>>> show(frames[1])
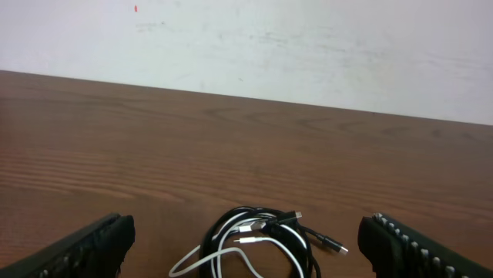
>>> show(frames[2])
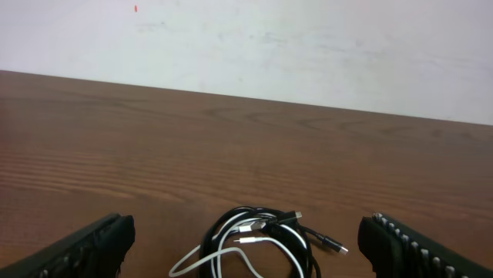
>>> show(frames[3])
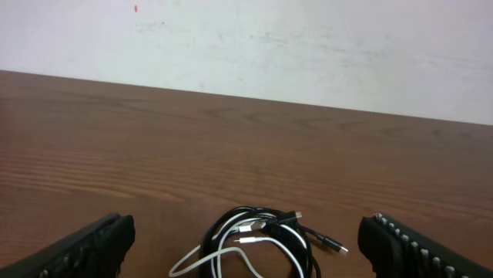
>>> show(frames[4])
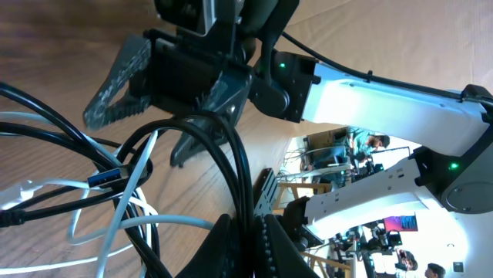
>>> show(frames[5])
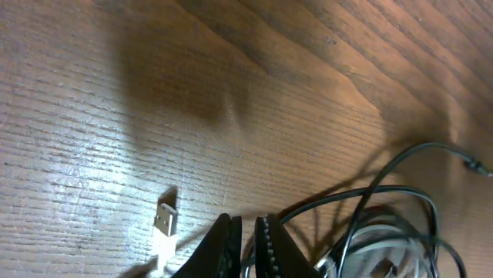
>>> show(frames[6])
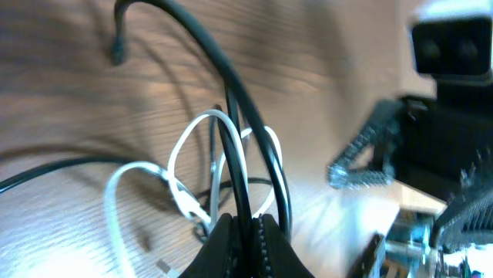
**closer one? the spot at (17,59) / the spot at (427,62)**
the spot at (17,59)

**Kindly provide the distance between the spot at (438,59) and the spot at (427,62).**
0.006 m

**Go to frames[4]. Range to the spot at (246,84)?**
0.200 m

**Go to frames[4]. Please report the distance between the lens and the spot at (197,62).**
0.196 m

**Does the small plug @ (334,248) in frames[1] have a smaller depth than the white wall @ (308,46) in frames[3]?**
yes

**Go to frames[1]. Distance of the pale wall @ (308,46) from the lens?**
0.541 m

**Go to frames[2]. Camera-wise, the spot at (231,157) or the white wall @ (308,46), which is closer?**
the spot at (231,157)

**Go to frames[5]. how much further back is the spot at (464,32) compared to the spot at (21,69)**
0.063 m

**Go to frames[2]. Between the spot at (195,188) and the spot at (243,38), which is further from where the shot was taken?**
the spot at (243,38)

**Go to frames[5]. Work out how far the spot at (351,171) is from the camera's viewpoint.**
0.165 m

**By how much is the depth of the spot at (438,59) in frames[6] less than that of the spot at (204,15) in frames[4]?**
0.023 m

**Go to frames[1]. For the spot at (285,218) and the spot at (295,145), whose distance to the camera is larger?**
the spot at (295,145)

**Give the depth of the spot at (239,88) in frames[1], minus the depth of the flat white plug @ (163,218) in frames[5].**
0.450 m

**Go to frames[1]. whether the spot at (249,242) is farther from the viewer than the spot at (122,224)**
yes

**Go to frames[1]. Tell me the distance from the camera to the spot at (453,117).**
0.663 m

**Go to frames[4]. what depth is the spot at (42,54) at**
0.261 m

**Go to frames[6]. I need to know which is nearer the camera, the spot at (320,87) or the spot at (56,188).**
the spot at (56,188)

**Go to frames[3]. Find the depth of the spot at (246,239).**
0.268 m

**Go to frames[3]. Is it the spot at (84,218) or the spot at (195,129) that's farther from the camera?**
the spot at (195,129)

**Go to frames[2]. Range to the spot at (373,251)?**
0.092 m

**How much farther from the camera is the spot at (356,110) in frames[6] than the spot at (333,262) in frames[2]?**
0.257 m

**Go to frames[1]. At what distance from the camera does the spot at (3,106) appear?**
0.427 m

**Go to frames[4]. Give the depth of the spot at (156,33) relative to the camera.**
0.208 m

